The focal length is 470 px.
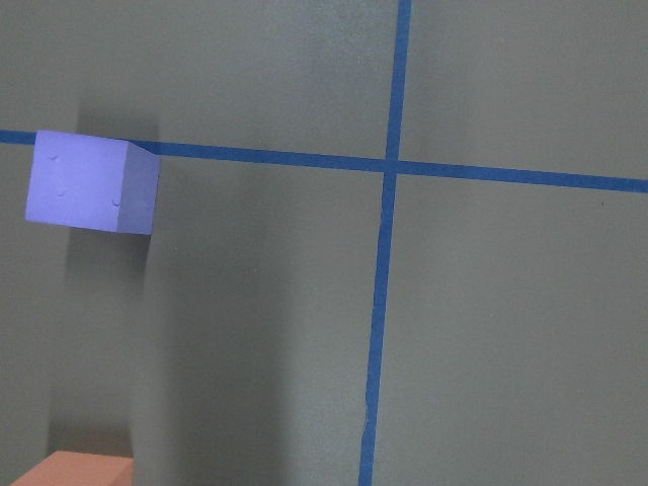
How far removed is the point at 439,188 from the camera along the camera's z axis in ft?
1.196

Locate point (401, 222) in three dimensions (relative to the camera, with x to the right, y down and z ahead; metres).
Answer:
(0.060, -0.015, 0.364)

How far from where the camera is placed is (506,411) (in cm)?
36.1

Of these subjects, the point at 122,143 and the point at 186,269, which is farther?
the point at 186,269

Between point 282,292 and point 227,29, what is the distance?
0.211 m

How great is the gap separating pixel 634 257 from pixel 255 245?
0.295m

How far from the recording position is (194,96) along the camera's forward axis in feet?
1.202

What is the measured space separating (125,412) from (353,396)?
7.00 inches

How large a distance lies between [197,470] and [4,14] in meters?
0.390

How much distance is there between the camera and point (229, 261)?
364mm

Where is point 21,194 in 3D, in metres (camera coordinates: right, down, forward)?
(-0.237, -0.036, 0.366)

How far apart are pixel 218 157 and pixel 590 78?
29.9cm

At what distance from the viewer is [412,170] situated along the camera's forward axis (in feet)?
1.197

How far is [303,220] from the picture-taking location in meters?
0.365

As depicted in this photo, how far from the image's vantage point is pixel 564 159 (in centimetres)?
36.5

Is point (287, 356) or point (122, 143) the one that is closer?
point (122, 143)

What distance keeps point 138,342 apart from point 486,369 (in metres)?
0.271

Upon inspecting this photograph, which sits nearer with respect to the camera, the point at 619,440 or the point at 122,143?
the point at 122,143

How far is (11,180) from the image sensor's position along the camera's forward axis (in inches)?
14.40

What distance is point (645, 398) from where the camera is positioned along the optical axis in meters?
0.361

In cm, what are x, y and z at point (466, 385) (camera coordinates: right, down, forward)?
(11.0, 11.2, 36.2)
